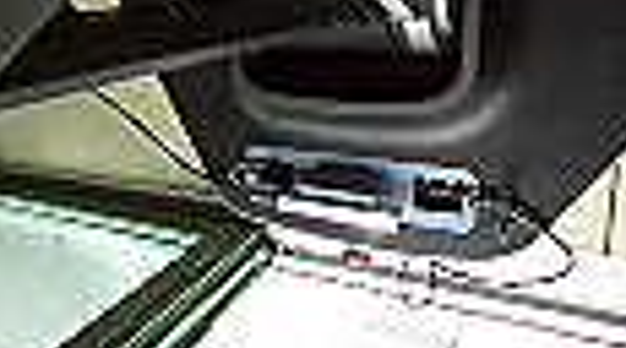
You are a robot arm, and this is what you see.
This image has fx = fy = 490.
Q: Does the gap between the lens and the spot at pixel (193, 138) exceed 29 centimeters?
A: yep
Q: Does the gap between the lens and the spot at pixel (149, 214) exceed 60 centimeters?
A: yep
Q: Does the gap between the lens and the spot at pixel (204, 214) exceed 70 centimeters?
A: yep
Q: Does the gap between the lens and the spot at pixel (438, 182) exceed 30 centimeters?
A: yep
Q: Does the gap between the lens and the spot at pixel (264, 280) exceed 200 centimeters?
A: nope
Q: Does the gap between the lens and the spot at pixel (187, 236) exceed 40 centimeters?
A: yep
